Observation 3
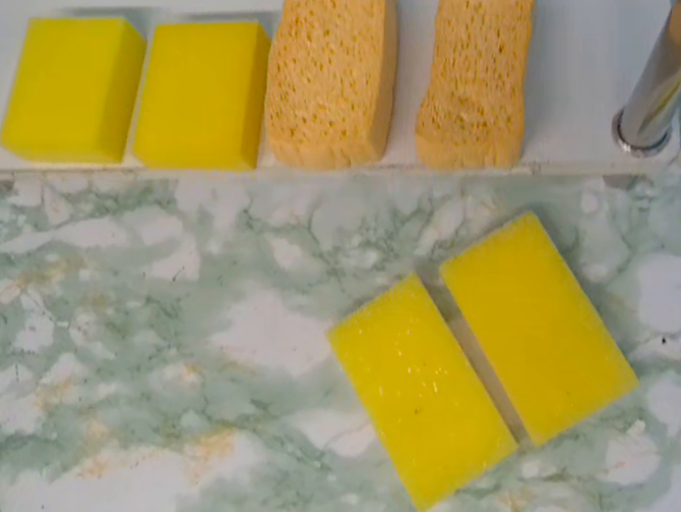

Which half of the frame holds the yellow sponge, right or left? Right
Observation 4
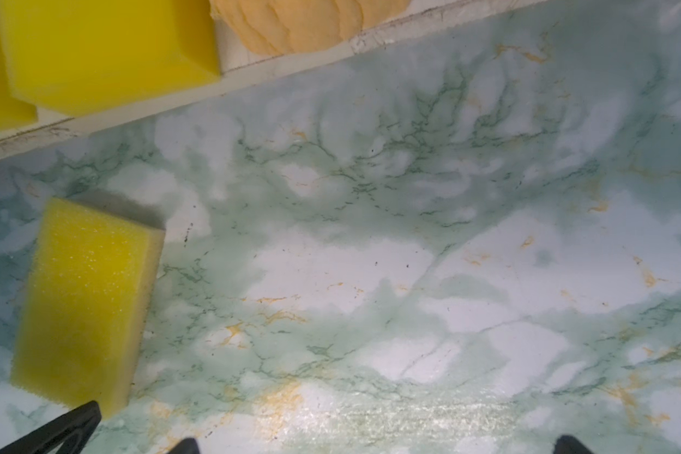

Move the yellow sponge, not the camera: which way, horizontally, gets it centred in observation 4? Right
